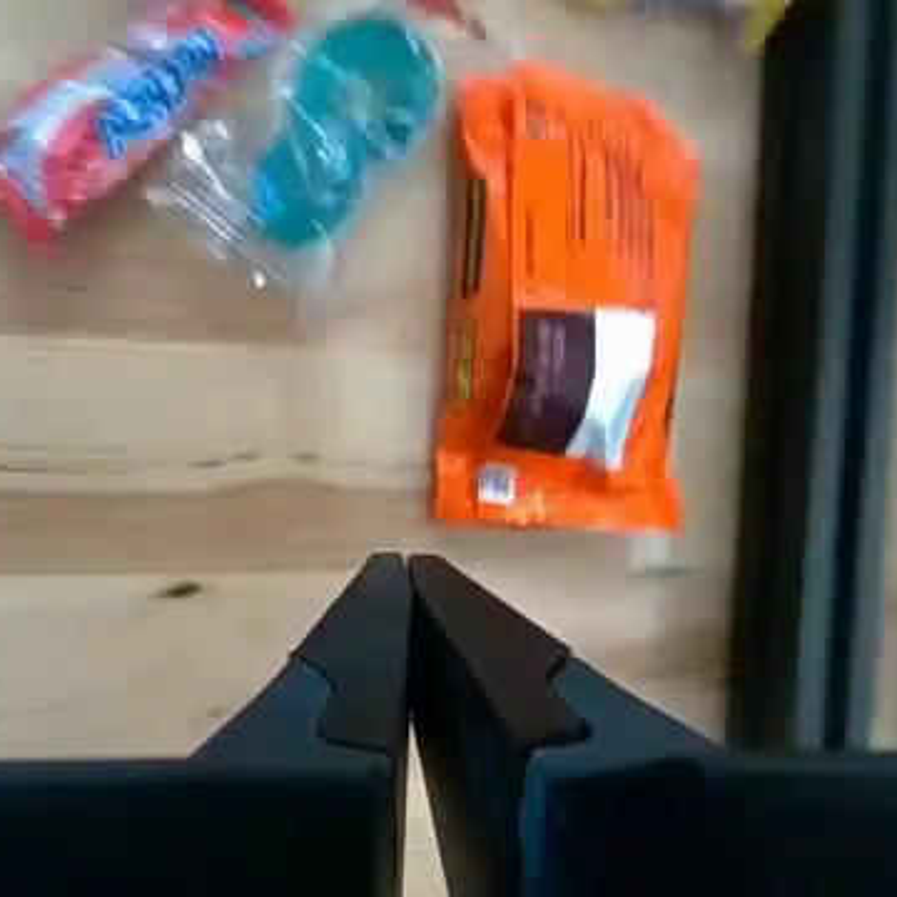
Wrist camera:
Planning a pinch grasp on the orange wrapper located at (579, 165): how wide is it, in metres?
0.05 metres

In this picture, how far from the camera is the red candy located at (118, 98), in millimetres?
138 millimetres

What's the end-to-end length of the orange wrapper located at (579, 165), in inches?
3 inches

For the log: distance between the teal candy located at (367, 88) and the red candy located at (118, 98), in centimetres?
4 centimetres

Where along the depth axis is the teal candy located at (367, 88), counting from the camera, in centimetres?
15 centimetres

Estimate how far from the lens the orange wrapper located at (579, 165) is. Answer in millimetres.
156 millimetres

